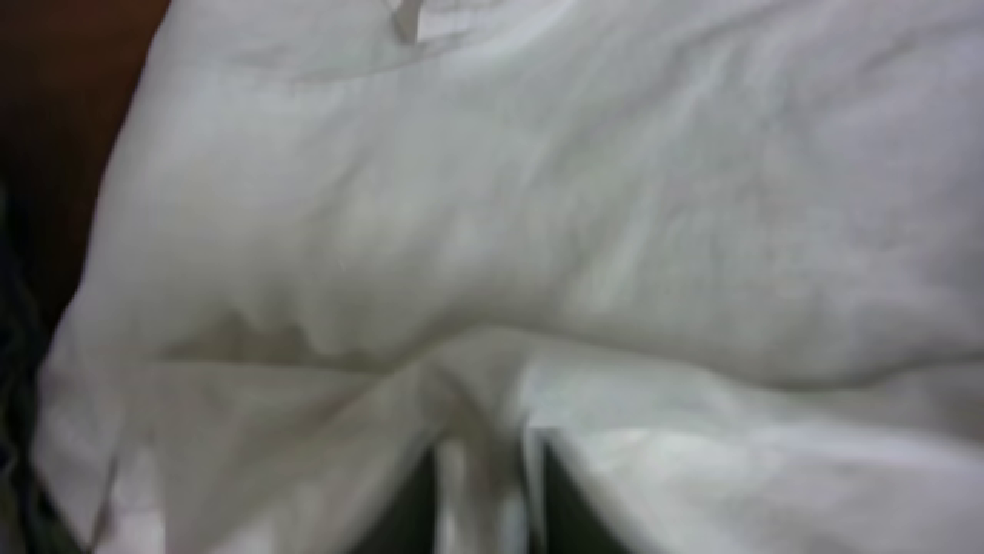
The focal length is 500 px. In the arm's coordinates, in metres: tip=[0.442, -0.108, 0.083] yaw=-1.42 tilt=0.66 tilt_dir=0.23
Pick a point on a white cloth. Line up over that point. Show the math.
White cloth: at (664, 179)
Spot straight below the gripper: (505, 419)
Gap right in the picture: about 0.063 m
Gap up in the picture: about 0.093 m
Picture right, in the arm's axes = (cos(yaw), sin(yaw)) = (cos(-1.42), sin(-1.42)) = (0.150, -0.989)
Picture up, in the arm's axes = (-sin(yaw), cos(yaw)) = (0.989, 0.150)
Move = gap right * picture right + gap up * picture up = 0.063 * (0.150, -0.989) + 0.093 * (0.989, 0.150) = (0.101, -0.048) m
Target = tip + move = (0.442, -0.108) + (0.101, -0.048) = (0.543, -0.156) m
Distance to move = sqrt(0.101^2 + (-0.048)^2) = 0.112 m
Lined up before the move (within 0.02 m)? 0.112 >= 0.02, so no
